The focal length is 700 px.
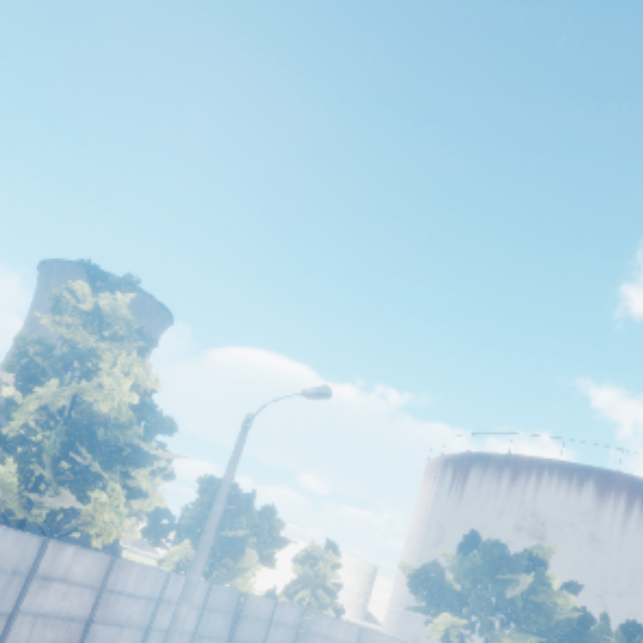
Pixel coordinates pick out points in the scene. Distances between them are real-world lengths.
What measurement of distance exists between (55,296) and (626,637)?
29.0 metres

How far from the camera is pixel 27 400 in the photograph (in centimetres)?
1865

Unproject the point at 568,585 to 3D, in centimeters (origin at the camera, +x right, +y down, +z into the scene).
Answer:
(1203, 1300, 3232)

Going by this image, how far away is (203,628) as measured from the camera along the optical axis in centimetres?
2364

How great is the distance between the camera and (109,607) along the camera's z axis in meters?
18.8

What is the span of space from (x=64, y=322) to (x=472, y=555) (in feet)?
66.2

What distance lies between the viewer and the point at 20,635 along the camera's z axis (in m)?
16.1

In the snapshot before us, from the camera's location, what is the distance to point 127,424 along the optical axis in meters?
19.5

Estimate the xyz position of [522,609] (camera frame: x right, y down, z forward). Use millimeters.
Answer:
(8608, 12439, 28286)

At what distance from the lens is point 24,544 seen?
15.8m

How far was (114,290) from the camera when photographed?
70.0ft

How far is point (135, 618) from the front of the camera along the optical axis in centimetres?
1990

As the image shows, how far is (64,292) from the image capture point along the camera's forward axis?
21.1 m

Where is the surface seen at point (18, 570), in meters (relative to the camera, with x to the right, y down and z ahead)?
(-7.06, 5.88, 15.69)
